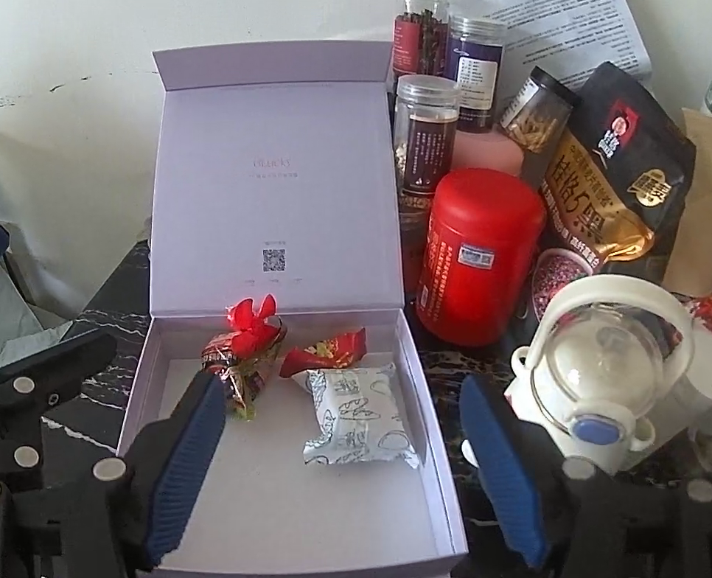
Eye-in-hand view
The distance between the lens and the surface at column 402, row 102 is 37.9 centimetres.
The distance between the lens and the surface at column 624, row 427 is 20.0 centimetres.
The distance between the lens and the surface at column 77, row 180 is 65.0 centimetres.
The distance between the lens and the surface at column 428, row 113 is 37.3 centimetres.
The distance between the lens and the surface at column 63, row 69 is 52.7 centimetres.
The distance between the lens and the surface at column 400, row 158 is 41.1 centimetres.
